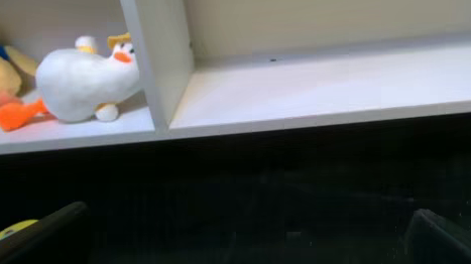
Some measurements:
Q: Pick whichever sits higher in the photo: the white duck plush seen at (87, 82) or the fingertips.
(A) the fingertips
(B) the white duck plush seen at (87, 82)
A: B
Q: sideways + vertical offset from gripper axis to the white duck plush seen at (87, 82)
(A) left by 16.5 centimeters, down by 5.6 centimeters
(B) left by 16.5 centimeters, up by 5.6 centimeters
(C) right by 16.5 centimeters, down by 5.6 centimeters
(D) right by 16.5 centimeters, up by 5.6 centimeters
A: A
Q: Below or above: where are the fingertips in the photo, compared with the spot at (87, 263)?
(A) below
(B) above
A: B
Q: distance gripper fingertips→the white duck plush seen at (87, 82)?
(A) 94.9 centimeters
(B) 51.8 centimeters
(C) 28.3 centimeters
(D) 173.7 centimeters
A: C
